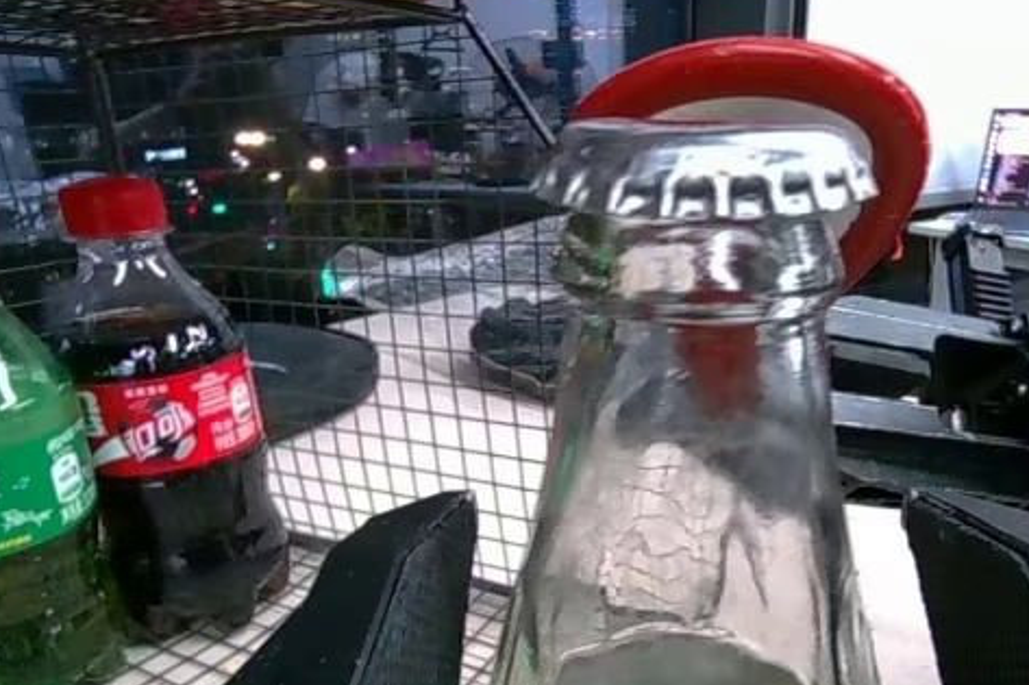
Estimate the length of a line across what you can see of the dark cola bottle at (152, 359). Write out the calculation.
Physical size: about 15.6 cm
Edge pixels: (104, 178), (225, 628)
Size in the image = sqrt((225 - 104)^2 + (628 - 178)^2) = 466 px
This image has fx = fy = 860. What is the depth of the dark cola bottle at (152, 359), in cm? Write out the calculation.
Depth = focal length * physical size / size in the image = 860 * 15.6 / 466 = 28.8 cm
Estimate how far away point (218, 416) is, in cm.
28.5
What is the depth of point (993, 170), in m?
1.45
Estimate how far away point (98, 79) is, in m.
0.34
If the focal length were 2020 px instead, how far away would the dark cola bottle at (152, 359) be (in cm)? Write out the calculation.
Depth = focal length * physical size / size in the image = 2020 * 15.6 / 466 = 67.6 cm
